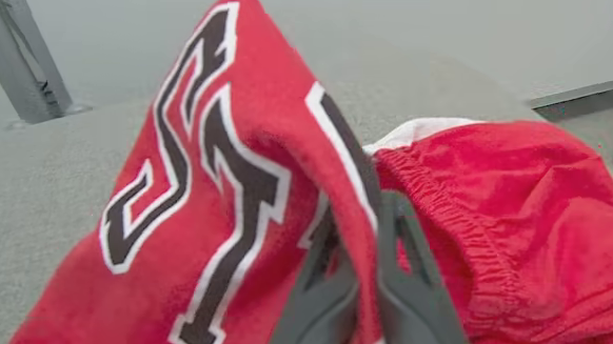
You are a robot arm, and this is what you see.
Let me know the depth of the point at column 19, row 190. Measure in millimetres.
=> That's 354 mm.
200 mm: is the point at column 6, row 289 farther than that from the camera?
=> yes
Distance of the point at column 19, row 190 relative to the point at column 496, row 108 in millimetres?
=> About 330 mm, straight-line.
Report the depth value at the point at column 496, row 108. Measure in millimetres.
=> The point at column 496, row 108 sits about 372 mm away.
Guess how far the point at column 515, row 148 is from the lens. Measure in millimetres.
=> Approximately 254 mm.
